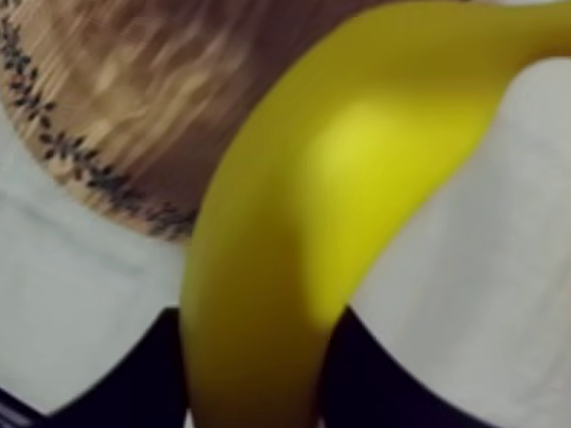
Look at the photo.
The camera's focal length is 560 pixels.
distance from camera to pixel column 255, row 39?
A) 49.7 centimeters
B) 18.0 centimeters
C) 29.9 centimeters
C
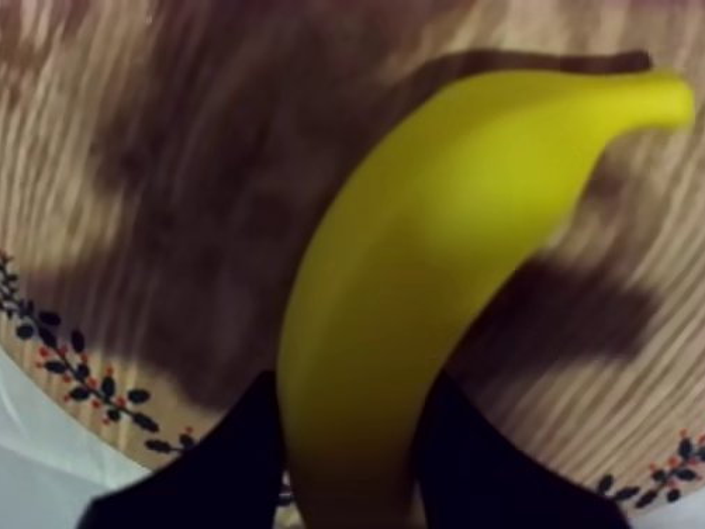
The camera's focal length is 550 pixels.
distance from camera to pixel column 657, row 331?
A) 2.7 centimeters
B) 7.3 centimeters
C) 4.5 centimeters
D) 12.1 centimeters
D
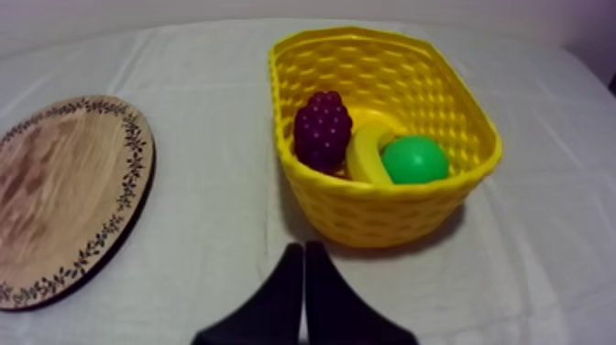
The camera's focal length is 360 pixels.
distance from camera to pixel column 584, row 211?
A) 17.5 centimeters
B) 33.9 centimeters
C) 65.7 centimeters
B
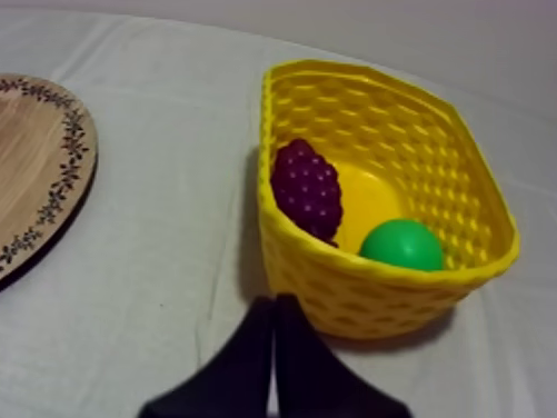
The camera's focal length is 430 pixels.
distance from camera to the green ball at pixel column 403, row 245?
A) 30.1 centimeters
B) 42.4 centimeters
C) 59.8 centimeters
A
